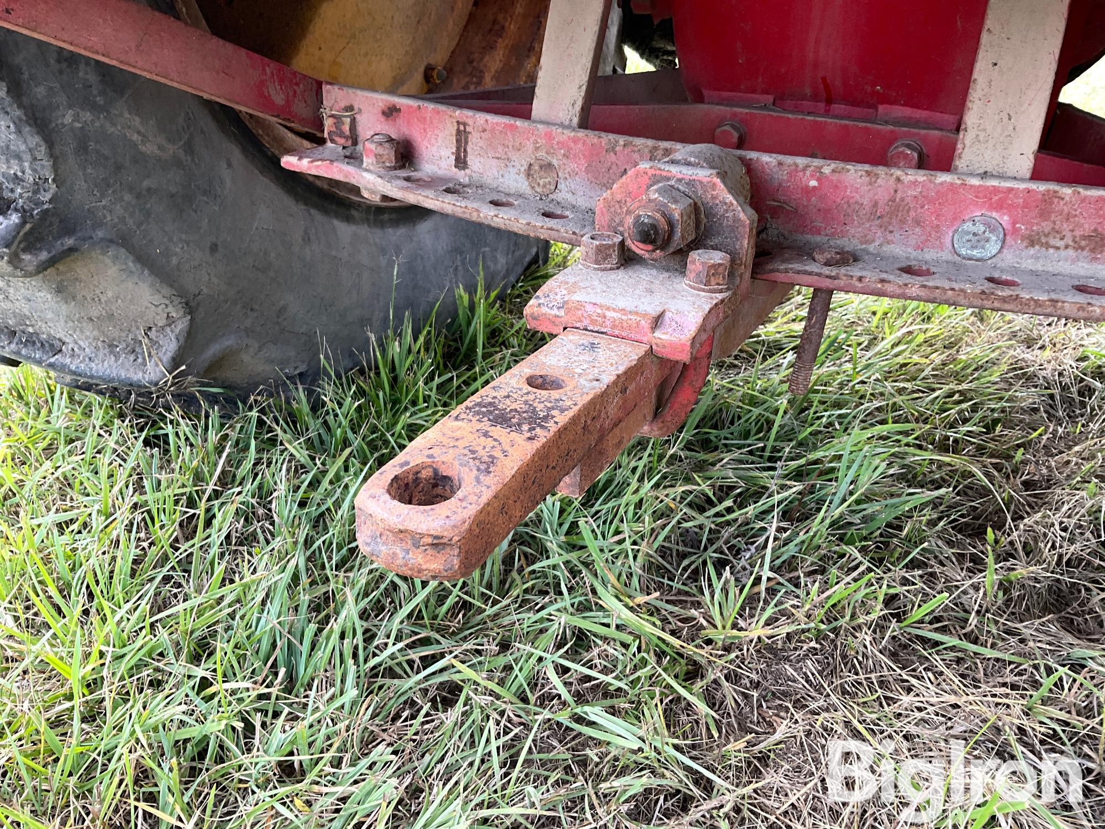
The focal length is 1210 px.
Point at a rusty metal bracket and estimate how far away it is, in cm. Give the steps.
Pixel: (579, 369)
Opposite edges: (396, 568), (745, 177)
Apparent size = sqrt((745 - 396)**2 + (568 - 177)**2) = 524 px
Actual size ~ 31.8 cm
Depth = focal length * actual size / apparent size = 1210 * 31.8 / 524 = 73.4 cm
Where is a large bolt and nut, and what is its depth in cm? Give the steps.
Pixel: (662, 222)
Opposite edges: (629, 244), (693, 200)
Apparent size = sqrt((693 - 629)**2 + (244 - 200)**2) = 78 px
Actual size ~ 5.1 cm
Depth = focal length * actual size / apparent size = 1210 * 5.1 / 78 = 79.1 cm
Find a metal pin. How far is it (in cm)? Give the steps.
Pixel: (810, 341)
Opposite edges: (795, 394), (824, 288)
Apparent size = sqrt((824 - 795)**2 + (394 - 288)**2) = 110 px
Actual size ~ 8.5 cm
Depth = focal length * actual size / apparent size = 1210 * 8.5 / 110 = 93.5 cm
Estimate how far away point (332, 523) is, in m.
1.057
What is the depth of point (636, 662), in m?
0.952
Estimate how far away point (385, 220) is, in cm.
123.4
